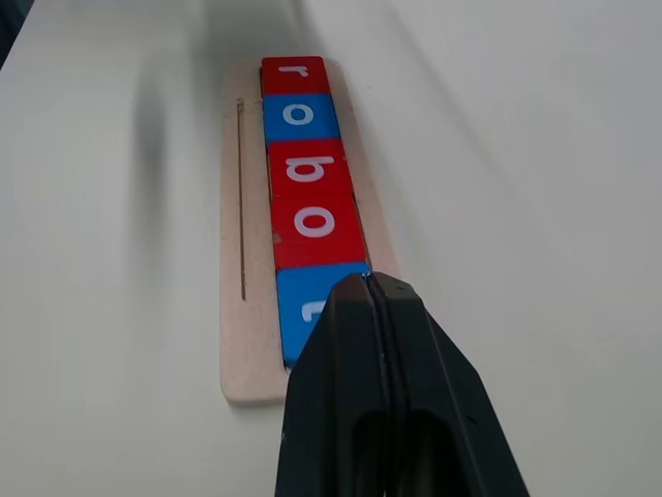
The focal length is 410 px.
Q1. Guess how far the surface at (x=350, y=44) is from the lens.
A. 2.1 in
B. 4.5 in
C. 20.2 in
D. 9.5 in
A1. D

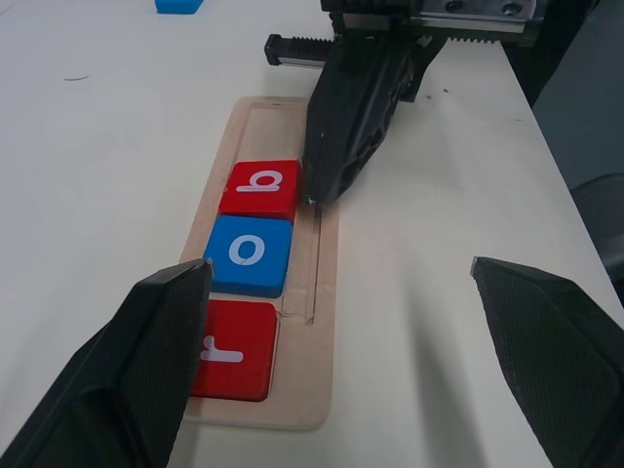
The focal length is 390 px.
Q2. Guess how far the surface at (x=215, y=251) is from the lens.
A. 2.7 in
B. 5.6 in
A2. B

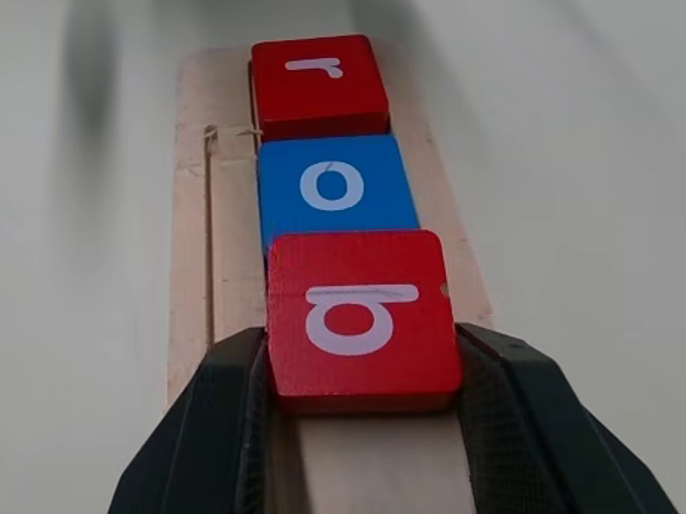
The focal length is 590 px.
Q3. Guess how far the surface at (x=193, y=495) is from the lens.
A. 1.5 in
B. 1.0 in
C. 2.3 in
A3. C

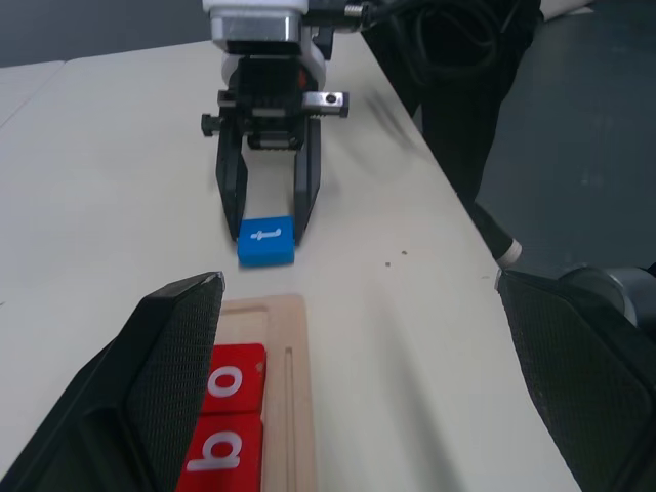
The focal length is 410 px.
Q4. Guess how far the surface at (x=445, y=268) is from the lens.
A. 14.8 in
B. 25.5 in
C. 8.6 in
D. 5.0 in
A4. C

